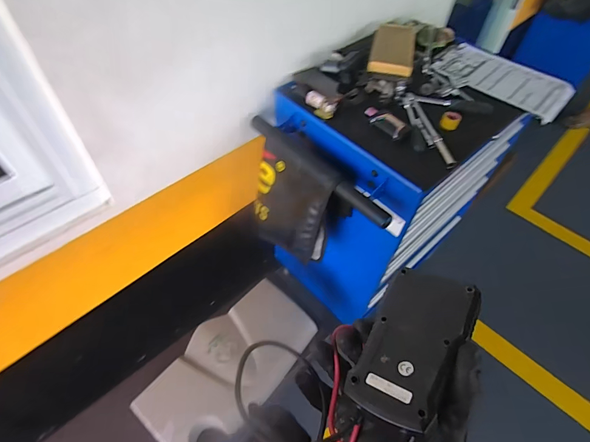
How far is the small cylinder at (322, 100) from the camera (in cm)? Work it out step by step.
Edge pixels: (306, 93), (335, 110)
Physical span ≈ 8.2 cm
Span in the image = sqrt((335 - 306)^2 + (110 - 93)^2) = 34 px
Focal length ≈ 340 px
Distance from the camera = focal length * physical span / span in the image = 340 * 8.2 / 34 = 82.0 cm
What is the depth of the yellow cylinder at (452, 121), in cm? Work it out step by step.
Edge pixels: (439, 121), (461, 121)
Physical span ≈ 5.1 cm
Span in the image = 461 - 439 = 22 px
Distance from the camera = focal length * physical span / span in the image = 340 * 5.1 / 22 = 78.8 cm
